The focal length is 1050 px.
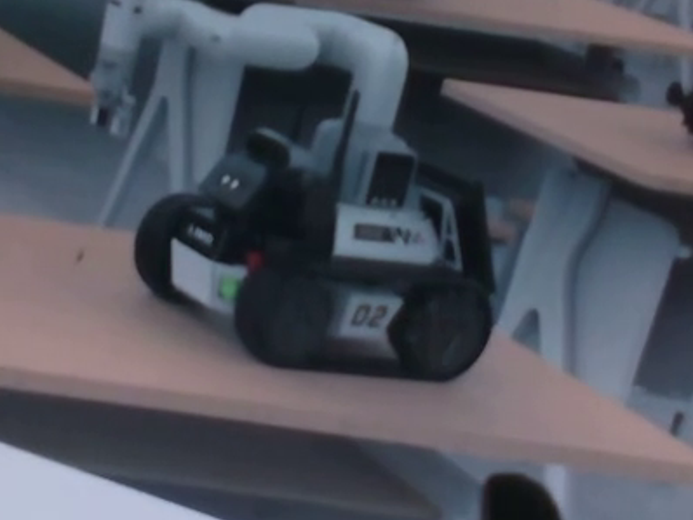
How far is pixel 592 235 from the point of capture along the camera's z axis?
170 mm

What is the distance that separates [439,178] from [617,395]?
45mm

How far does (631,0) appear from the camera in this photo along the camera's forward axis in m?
0.167

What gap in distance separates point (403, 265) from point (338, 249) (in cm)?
1.1

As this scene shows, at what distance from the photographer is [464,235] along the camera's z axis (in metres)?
0.174

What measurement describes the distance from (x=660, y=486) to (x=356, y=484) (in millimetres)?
50

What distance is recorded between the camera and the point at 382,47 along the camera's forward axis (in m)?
0.176

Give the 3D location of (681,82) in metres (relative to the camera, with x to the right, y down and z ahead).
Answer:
(0.052, -0.028, 0.166)

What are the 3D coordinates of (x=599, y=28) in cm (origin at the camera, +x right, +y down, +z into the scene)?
(4.0, -3.7, 16.8)

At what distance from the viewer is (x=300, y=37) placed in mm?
178

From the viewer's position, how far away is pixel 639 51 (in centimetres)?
16.7

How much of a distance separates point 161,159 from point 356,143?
1.38 inches

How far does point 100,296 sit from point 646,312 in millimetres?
95

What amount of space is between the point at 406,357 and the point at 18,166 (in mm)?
79

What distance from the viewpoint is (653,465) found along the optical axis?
0.558ft

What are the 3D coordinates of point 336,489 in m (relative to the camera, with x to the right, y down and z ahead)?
(-0.002, 0.040, 0.183)

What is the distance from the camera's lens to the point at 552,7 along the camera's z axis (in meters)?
0.170

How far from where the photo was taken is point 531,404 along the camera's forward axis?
0.570ft
